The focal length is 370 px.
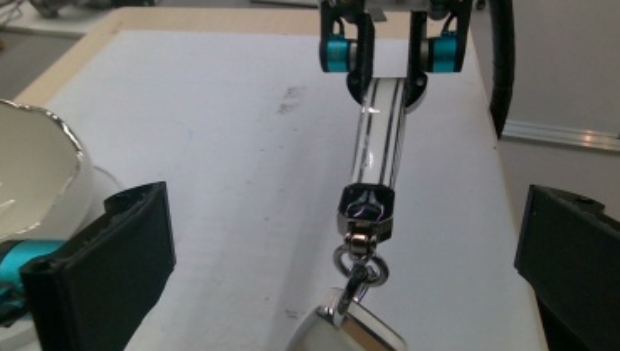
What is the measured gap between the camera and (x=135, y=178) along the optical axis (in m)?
0.344

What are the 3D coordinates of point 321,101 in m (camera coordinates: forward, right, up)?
(0.406, 0.013, 0.082)

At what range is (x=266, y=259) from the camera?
0.927ft

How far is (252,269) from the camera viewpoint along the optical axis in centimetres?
27.7

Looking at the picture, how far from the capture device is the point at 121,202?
3.08 inches

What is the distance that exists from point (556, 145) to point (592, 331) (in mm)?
1334

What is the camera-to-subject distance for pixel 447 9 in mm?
156

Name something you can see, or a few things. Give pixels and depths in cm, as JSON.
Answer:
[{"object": "shiny rounded metal pendant", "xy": [346, 341], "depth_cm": 11.0}]

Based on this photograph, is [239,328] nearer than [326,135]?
Yes

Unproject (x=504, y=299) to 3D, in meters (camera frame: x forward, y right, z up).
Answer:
(0.254, 0.136, -0.087)

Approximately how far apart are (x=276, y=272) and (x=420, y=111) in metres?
0.232

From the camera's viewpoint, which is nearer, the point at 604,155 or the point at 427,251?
the point at 427,251

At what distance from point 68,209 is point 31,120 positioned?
0.085 m

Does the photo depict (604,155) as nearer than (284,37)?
No

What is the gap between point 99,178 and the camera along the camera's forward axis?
1.075 ft

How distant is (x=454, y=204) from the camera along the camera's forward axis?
30.9 centimetres

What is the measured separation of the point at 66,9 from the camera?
196.2cm

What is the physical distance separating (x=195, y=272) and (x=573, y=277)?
0.826ft
